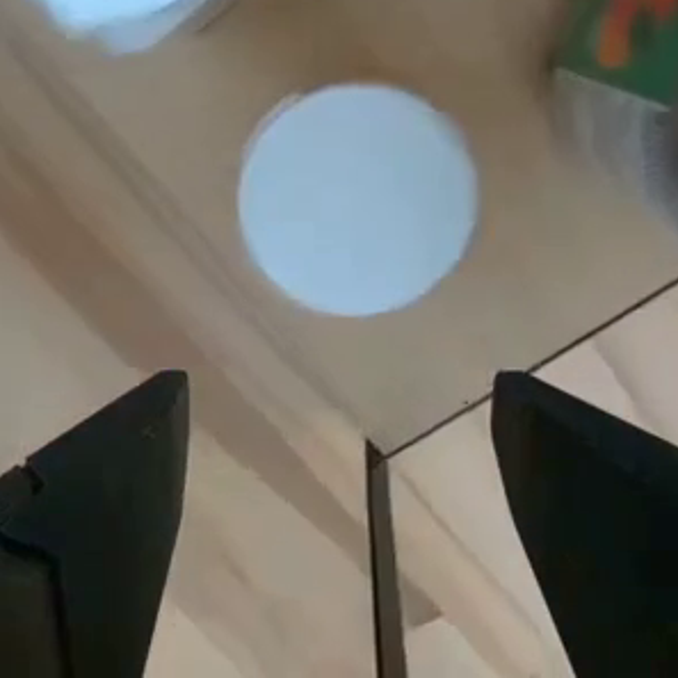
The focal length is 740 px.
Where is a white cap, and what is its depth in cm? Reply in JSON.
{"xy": [359, 179], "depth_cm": 14.0}
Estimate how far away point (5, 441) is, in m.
0.302
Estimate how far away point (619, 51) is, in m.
0.139
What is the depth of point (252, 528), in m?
0.307
